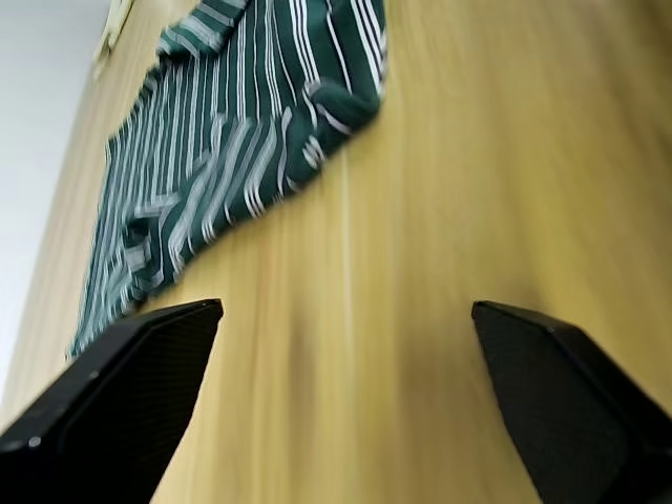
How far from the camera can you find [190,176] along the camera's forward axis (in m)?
0.253

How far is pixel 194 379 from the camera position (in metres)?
0.084

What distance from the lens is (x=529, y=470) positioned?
2.83 inches

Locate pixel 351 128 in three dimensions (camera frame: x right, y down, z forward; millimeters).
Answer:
(6, -71, 159)

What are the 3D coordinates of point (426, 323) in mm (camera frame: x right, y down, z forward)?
(33, 20, 119)

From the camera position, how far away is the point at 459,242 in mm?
118

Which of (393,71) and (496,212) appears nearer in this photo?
(496,212)

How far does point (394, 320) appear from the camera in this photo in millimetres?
128

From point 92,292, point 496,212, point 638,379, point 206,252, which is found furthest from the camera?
point 92,292

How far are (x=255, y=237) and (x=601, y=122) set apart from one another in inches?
6.57

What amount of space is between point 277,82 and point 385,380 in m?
0.190

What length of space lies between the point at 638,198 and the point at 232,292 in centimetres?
19.1

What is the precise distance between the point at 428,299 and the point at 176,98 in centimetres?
34.8

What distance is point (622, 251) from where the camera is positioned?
89 mm

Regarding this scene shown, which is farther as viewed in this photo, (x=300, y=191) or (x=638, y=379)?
(x=300, y=191)

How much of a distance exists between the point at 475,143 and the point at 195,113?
0.262 m

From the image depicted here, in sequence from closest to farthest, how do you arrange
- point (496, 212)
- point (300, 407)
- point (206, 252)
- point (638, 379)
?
point (638, 379), point (496, 212), point (300, 407), point (206, 252)

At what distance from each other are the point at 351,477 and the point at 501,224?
0.362 ft

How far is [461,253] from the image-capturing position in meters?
0.117

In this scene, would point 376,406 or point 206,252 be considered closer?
point 376,406

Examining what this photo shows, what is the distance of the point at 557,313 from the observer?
3.75 inches

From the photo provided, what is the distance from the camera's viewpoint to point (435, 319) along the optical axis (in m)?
0.117

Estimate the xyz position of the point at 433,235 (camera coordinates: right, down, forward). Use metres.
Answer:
(0.037, -0.014, 0.125)
